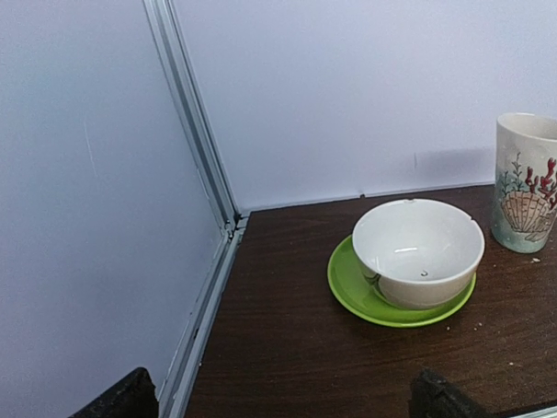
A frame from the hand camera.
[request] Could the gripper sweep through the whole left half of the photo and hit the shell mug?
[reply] no
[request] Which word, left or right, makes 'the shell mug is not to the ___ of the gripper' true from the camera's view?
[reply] left
